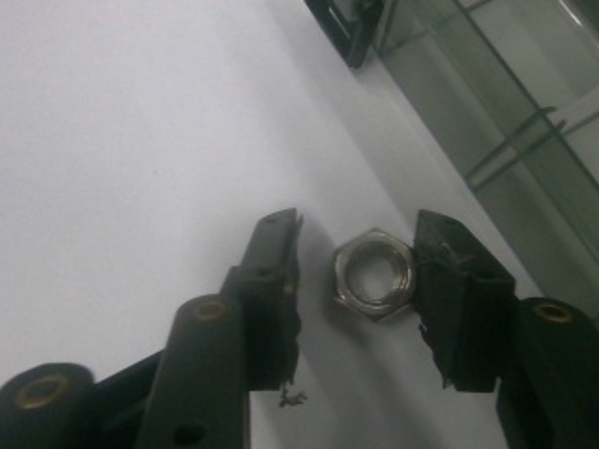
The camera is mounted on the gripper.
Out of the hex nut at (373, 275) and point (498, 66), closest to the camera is point (498, 66).
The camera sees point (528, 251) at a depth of ten centimetres.
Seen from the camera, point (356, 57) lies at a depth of eleven centimetres.
